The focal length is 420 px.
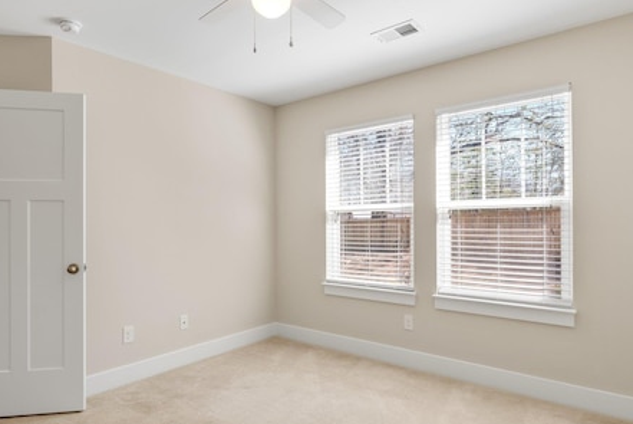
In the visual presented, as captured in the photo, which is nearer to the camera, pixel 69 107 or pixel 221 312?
pixel 69 107

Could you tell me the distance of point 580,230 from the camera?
117 inches

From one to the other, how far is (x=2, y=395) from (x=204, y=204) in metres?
2.12

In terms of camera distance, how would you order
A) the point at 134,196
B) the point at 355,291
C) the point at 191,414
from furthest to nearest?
the point at 355,291, the point at 134,196, the point at 191,414

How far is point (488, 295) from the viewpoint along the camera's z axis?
11.0 ft

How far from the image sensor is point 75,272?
108 inches

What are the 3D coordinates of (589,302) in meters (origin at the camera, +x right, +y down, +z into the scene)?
(1.82, 0.61, 2.94)

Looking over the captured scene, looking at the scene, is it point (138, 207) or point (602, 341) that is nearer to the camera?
point (602, 341)

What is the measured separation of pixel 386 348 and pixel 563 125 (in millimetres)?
2269

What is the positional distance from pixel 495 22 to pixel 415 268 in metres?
1.96

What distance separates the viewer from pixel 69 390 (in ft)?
8.89

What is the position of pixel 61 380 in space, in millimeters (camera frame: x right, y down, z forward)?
(-1717, 1128, 2697)

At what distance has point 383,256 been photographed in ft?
13.1

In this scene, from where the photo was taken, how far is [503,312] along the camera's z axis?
10.7 feet

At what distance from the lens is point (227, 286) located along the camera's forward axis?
4.19m

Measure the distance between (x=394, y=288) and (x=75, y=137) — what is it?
9.33 ft

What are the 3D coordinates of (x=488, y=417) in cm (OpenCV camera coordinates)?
(111, 134, 279)

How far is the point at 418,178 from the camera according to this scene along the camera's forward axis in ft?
12.2

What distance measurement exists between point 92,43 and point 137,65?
43 centimetres

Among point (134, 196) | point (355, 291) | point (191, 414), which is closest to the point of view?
point (191, 414)

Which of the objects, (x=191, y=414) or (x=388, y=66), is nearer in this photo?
(x=191, y=414)

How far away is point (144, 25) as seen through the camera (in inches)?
109

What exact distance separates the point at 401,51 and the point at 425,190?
1144 millimetres
